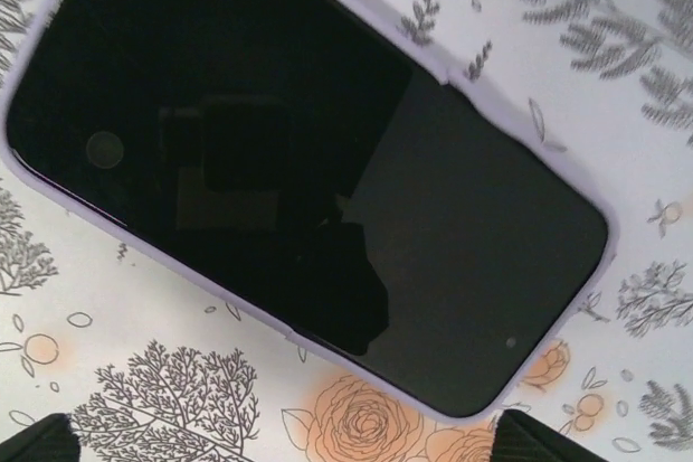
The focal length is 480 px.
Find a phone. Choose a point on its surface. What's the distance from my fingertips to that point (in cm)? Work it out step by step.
Where the fingertips would meet: pixel (290, 442), depth ≈ 9.5 cm
Phone: pixel (237, 126), depth ≈ 11.2 cm
Ahead = object depth - fingertip depth = 11.2 - 9.5 = 1.7 cm
Right of the fingertips ≈ -1.2 cm
Down from the fingertips ≈ -6.8 cm
Distance = √(ahead² + right² + down²) = √(1.7² + (-1.2)² + (-6.8)²) = 7.1 cm
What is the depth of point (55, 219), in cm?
12.4
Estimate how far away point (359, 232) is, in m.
0.121
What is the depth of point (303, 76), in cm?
11.1
